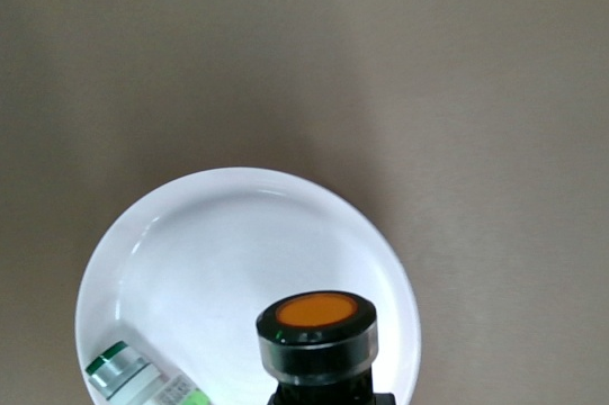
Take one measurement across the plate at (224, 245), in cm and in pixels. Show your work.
Actual size ≈ 17.8 cm
Edges: (75, 321), (408, 280)
Size in the image = √((408 - 75)² + (321 - 280)²) = 336 px
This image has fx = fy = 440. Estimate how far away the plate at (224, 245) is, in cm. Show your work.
Depth = focal length · actual size / size in the image = 440 · 17.8 / 336 = 23.3 cm
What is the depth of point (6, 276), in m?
0.247
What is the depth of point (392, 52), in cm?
22.7
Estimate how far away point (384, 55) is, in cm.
22.7
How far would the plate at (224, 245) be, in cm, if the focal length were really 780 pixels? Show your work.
Depth = focal length · actual size / size in the image = 780 · 17.8 / 336 = 41.3 cm
